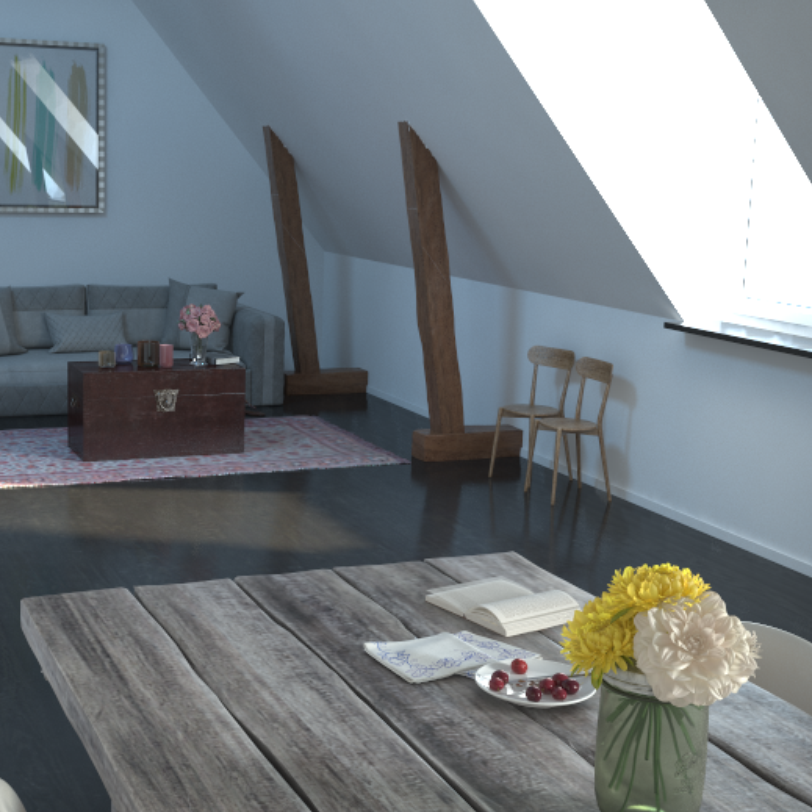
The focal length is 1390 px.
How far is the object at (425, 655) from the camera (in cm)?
248.9
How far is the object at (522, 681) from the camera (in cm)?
234.7
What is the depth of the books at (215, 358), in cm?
801.0
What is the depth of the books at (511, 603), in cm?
277.7
